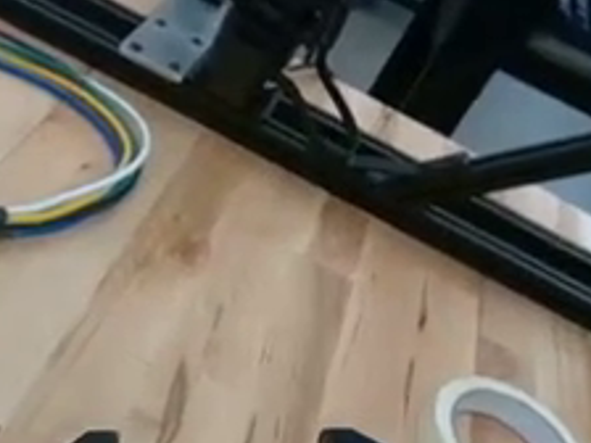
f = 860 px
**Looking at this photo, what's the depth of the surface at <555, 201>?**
796 mm

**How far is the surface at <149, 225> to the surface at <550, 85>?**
777 mm

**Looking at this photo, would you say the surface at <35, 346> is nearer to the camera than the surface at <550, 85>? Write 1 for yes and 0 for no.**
1

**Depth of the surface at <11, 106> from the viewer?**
541 mm

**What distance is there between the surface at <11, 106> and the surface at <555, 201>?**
480 mm

